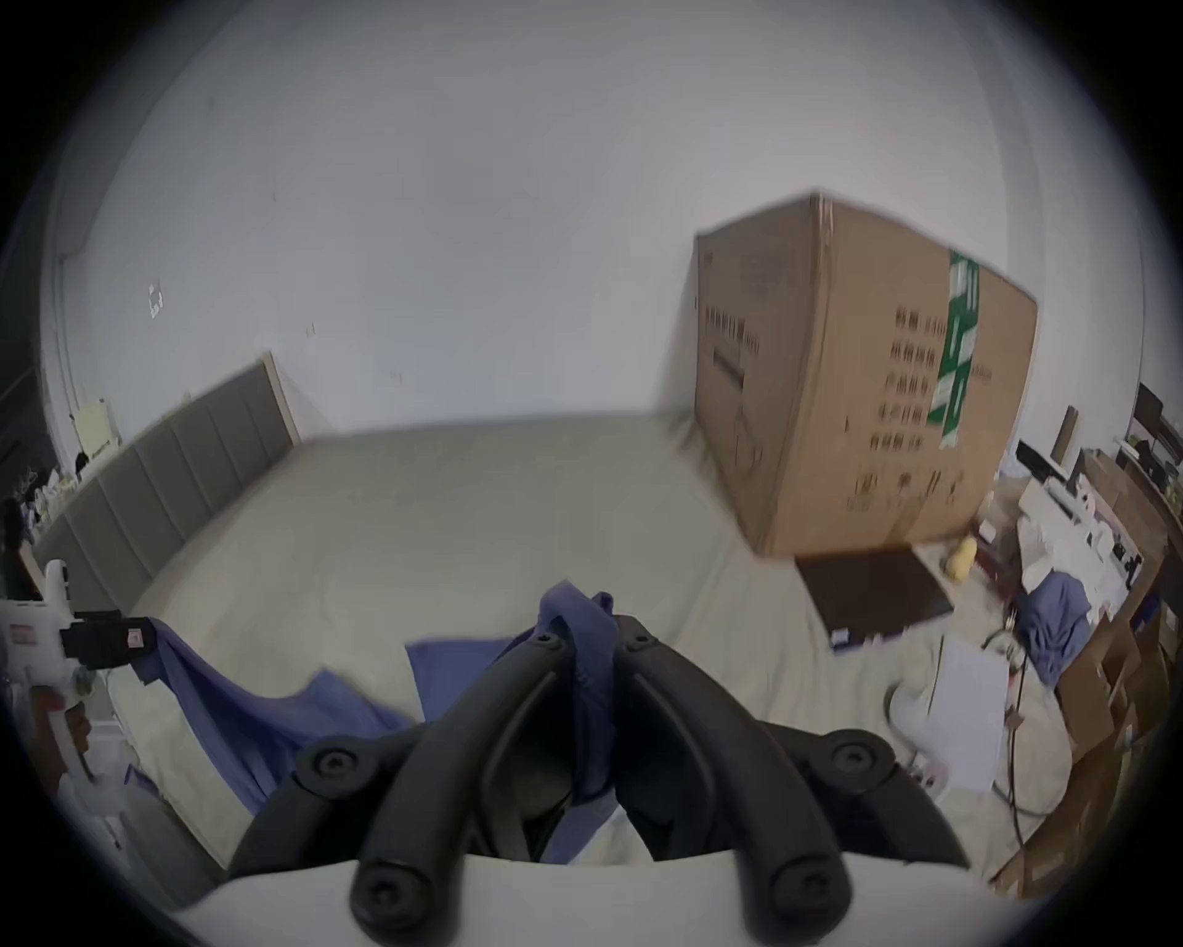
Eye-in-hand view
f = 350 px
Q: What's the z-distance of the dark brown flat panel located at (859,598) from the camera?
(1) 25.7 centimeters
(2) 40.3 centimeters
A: (2) 40.3 centimeters
